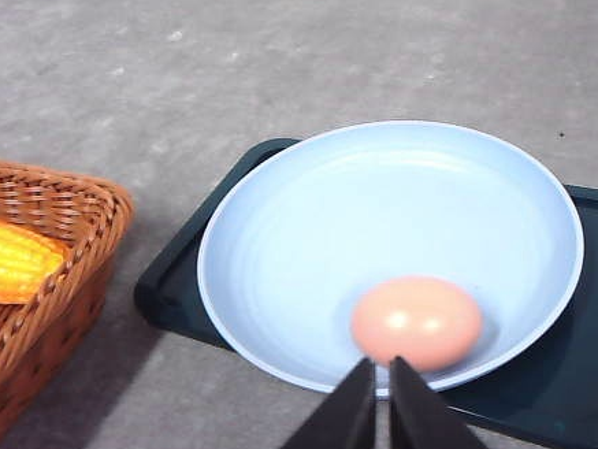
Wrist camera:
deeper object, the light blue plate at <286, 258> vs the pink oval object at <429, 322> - The light blue plate
